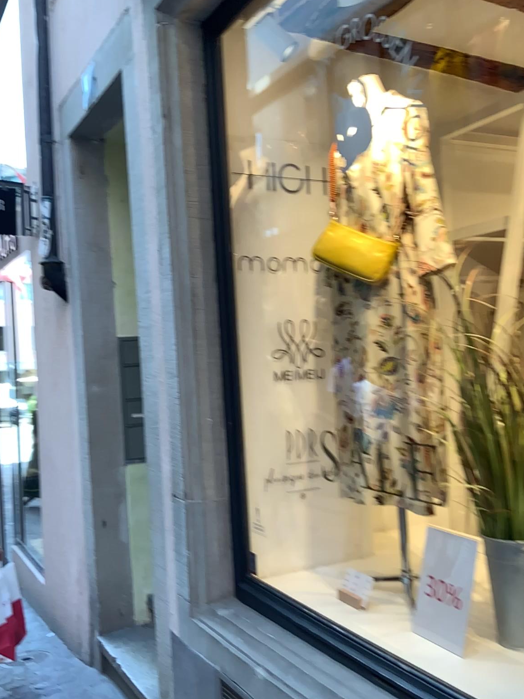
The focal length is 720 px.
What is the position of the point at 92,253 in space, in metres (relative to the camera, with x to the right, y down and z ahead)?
(-0.86, -0.49, 3.69)

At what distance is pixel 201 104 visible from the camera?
8.26 ft

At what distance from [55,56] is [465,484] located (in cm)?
312

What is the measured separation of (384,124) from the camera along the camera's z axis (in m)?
2.28

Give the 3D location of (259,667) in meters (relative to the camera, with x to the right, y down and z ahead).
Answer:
(-0.01, 0.90, 2.05)

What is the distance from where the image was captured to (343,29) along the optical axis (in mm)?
2361

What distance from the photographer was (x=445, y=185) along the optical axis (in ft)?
11.3

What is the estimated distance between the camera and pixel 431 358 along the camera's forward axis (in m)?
2.22

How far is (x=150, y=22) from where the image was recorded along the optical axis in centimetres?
259

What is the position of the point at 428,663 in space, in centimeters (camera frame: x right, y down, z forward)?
(42, 79, 182)

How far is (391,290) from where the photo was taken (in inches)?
89.4

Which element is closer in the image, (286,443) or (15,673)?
(286,443)

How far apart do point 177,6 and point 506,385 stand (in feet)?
5.29

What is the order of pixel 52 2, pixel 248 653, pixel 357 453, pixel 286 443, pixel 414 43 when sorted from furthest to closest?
1. pixel 52 2
2. pixel 414 43
3. pixel 286 443
4. pixel 357 453
5. pixel 248 653

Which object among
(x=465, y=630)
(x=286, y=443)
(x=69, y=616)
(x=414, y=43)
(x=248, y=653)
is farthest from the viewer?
(x=69, y=616)

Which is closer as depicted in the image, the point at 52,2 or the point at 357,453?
the point at 357,453

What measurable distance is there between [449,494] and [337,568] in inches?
23.8

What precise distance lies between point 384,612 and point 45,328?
2860mm

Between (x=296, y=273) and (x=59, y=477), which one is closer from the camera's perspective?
(x=296, y=273)

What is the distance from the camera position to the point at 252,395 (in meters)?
2.65

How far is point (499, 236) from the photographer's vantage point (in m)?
3.52

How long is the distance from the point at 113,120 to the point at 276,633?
2452mm

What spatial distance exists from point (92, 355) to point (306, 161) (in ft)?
5.39
